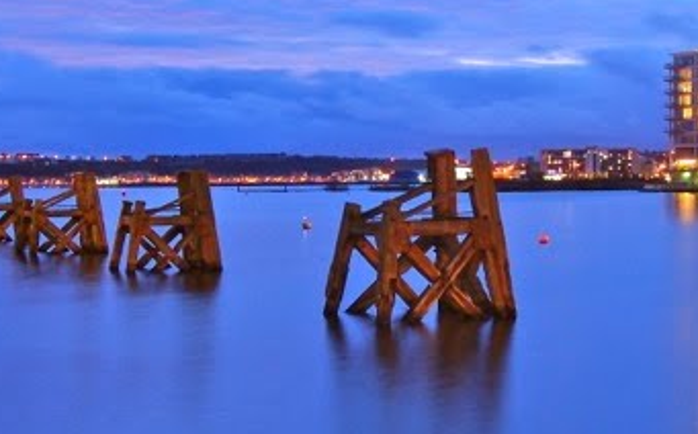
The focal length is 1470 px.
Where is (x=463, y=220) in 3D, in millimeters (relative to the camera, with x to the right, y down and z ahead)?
(1900, 52, 24305)

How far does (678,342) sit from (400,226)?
6933mm

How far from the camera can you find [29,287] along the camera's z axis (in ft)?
124

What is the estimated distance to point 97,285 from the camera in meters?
37.4

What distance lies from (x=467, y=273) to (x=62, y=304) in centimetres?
1107

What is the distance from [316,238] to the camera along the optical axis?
7365 cm

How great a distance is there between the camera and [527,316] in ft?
99.3

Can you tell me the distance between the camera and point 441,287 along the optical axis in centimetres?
2491

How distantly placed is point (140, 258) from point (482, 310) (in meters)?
18.5

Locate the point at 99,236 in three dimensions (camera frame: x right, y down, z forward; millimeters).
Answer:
(-8218, 637, 48739)

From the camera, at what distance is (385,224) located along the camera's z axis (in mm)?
23787

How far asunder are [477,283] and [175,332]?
5712 millimetres

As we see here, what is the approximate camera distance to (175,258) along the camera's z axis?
4032cm

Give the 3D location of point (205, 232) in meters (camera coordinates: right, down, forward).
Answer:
(-3.96, 0.42, 40.80)

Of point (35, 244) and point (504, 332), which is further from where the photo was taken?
point (35, 244)

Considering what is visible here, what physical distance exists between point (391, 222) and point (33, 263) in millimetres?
25938

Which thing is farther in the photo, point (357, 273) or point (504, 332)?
point (357, 273)

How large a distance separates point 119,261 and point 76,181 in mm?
8724

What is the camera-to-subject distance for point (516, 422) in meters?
17.6

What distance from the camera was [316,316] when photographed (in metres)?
29.7
